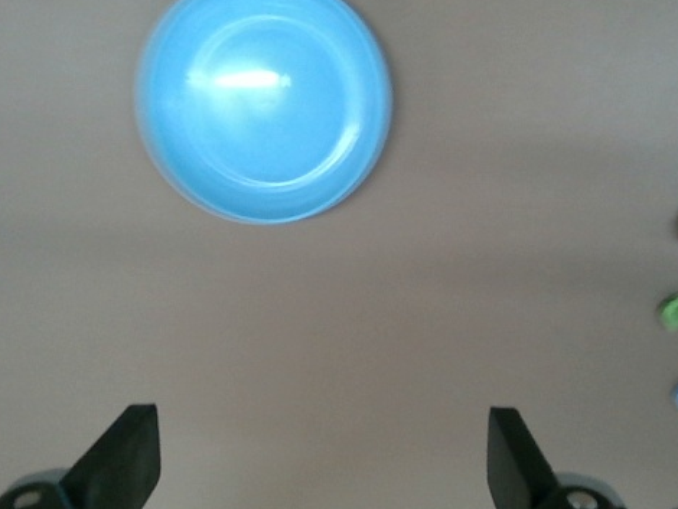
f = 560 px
**Point to the blue plate. Return JSON.**
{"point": [264, 95]}

**how far away is point (489, 84) from the camera in this shot
I need it in centimetres. Return JSON.**
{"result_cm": 45.4}

